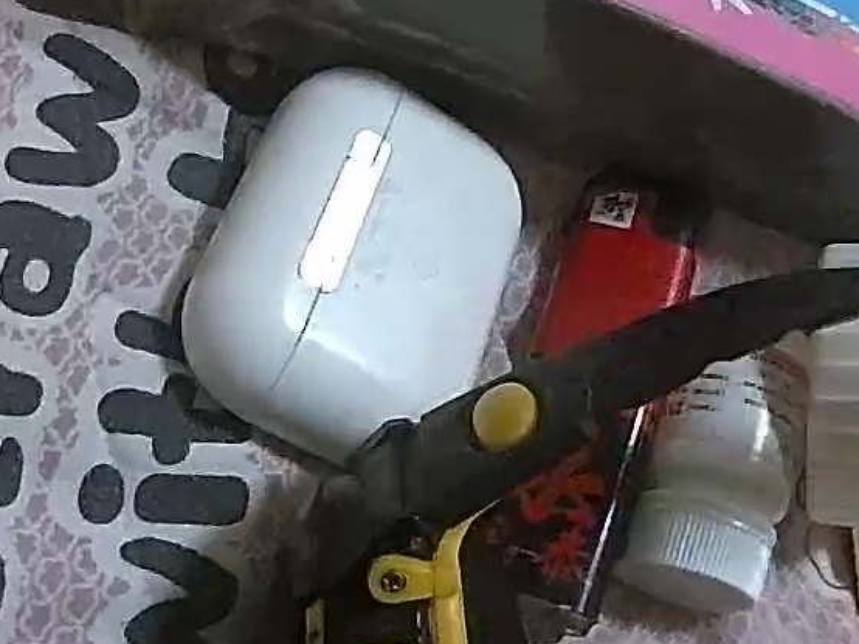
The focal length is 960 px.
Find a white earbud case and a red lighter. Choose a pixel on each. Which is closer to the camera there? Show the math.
White earbud case: at (355, 245), depth ≈ 13.4 cm
Red lighter: at (631, 270), depth ≈ 15.8 cm
Comparison: 13.4 < 15.8
Closer to the camera: white earbud case
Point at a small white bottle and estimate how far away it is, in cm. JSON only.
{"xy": [707, 494], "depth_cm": 14.3}
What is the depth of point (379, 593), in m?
0.094
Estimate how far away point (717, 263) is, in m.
0.172
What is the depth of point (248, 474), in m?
0.131
